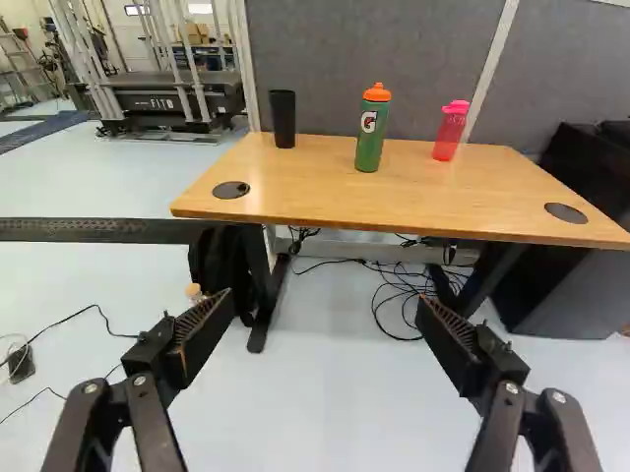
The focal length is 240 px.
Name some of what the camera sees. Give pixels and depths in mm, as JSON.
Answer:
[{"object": "green bottle", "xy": [370, 143], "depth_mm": 626}]

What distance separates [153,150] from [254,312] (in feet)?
8.26

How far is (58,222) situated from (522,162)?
8.477 ft

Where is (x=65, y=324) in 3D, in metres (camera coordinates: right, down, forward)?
(-1.135, 0.347, 0.992)

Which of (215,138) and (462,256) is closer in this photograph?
(462,256)

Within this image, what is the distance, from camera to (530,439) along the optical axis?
0.10 metres

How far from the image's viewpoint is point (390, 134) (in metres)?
0.94

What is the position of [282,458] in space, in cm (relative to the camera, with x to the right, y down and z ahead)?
(-12.6, 63.6, 68.6)

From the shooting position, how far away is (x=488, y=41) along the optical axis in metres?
0.74

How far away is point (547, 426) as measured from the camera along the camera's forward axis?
0.312ft

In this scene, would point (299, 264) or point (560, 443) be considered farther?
point (299, 264)

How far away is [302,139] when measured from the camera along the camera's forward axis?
88.9 cm

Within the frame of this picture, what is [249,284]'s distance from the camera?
3.544 ft

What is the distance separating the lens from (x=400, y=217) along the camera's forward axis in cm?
51.0

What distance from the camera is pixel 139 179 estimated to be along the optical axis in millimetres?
2027

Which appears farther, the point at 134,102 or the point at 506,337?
the point at 134,102

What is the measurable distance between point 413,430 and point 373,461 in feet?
0.53

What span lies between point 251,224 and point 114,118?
316.5 centimetres
